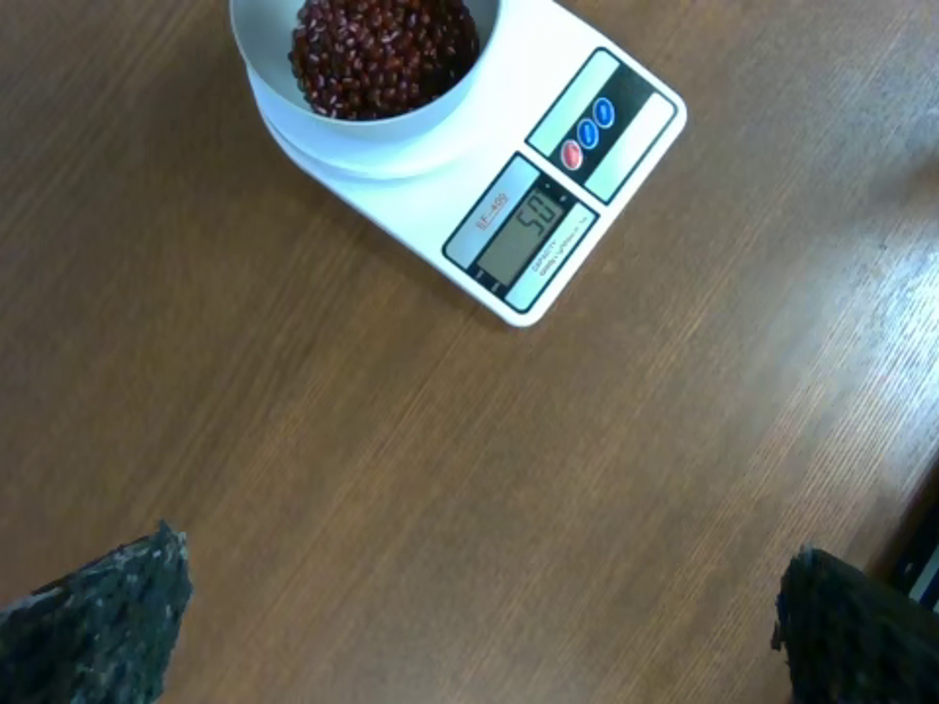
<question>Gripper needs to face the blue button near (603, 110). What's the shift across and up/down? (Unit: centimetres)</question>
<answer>right 5.8, up 4.0</answer>
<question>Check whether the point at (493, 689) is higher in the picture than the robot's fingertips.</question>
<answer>no</answer>
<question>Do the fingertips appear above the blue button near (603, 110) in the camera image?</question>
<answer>no</answer>
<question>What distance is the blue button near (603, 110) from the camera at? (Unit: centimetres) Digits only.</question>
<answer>33.8</answer>
